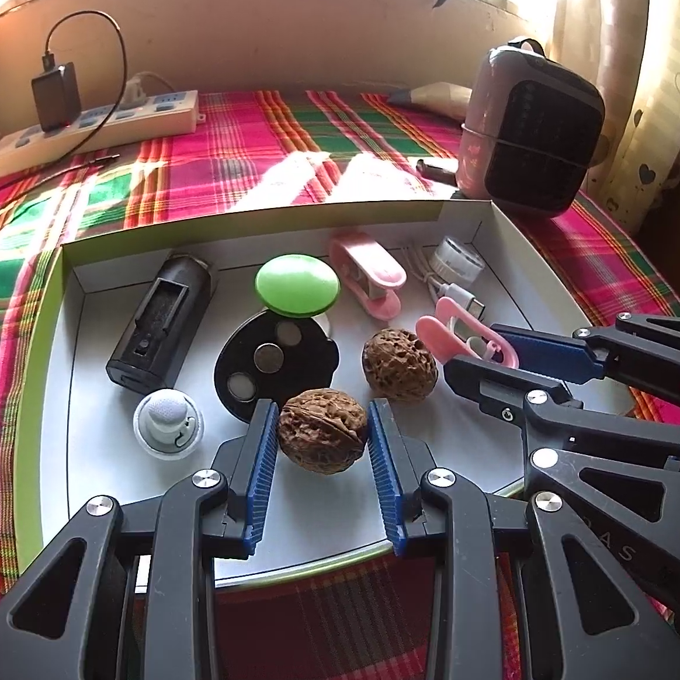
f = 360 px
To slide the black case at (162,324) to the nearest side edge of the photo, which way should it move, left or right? Left.
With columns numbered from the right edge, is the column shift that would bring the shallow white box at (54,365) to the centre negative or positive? Negative.
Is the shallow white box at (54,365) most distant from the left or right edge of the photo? Right.
